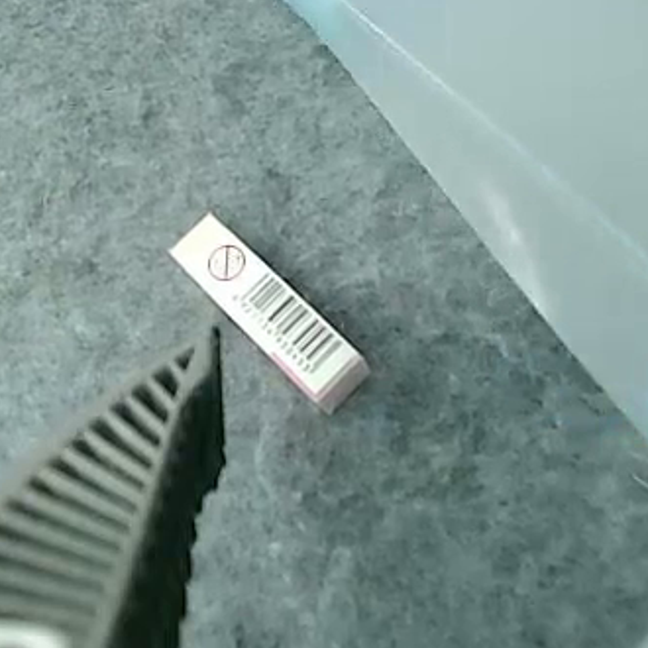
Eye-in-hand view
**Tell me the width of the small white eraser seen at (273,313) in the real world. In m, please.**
Roughly 0.017 metres

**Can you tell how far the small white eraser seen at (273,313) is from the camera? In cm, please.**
Roughly 23.1 centimetres

